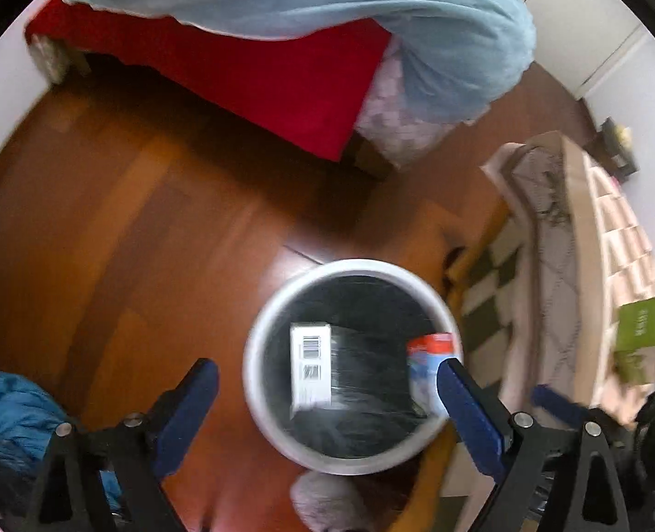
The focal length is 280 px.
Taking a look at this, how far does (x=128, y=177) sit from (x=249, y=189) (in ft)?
1.151

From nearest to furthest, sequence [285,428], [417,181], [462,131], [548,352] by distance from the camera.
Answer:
1. [548,352]
2. [285,428]
3. [417,181]
4. [462,131]

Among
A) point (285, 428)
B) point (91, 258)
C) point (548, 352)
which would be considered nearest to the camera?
point (548, 352)

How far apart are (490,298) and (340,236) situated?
1.152 feet

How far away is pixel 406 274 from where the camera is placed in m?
0.319

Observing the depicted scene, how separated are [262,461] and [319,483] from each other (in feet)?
0.422

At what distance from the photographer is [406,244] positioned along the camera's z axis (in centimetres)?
65.2

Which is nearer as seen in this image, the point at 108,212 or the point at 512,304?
the point at 512,304

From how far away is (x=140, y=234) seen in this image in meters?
0.558

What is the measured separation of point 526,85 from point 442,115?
1.588 m

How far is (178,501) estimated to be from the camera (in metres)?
0.403

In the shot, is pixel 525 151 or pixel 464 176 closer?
pixel 525 151

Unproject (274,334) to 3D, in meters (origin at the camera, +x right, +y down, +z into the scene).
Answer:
(-0.059, 0.075, 0.301)

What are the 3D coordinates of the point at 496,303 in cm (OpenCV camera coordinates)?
(25.3, 5.4, 36.7)

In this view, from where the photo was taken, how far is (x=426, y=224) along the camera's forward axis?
679 millimetres

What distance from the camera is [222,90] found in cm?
51.3

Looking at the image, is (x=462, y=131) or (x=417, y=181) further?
(x=462, y=131)

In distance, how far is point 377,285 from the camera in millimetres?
346

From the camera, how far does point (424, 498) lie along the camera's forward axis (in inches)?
9.08

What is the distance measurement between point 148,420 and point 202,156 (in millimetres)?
709

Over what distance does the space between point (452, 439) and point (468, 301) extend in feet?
0.829

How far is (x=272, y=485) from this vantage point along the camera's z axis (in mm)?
458

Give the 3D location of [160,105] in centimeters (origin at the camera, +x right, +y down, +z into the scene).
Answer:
(-51.2, -50.5, 66.0)
